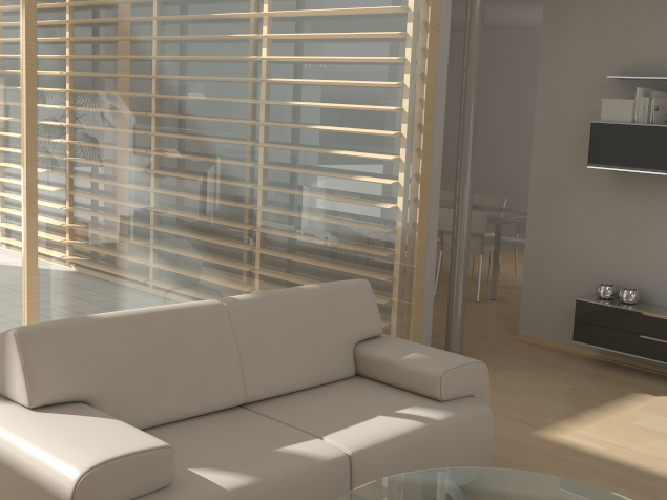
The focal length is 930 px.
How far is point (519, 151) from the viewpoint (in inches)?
447

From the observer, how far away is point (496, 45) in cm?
1149

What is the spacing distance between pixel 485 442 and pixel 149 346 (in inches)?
58.9

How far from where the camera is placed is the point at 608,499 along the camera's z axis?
3.16m

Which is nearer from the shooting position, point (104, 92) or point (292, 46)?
point (104, 92)

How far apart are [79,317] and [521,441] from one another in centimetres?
240

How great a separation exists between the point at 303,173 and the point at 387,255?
0.89 m

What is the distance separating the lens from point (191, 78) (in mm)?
4586

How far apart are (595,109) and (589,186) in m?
0.53

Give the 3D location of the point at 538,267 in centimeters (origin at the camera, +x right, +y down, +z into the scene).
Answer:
(152, 13, 680)

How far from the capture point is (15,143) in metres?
4.05

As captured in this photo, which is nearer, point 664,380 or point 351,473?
point 351,473

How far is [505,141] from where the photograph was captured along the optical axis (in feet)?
37.7

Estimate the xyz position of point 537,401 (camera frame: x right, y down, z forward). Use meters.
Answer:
(1.21, 0.90, 5.44)

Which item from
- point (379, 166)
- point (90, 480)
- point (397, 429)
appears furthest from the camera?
point (379, 166)

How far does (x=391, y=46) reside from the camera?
552cm

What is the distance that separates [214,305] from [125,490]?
1.09 meters

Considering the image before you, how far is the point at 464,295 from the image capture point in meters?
6.26

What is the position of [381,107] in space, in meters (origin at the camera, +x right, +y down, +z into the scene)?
(0.29, -0.85, 5.53)

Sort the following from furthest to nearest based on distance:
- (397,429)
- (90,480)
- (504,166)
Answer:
(504,166)
(397,429)
(90,480)

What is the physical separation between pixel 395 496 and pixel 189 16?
2555 mm

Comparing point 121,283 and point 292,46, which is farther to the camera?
point 292,46

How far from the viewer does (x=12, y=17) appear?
3.97 metres
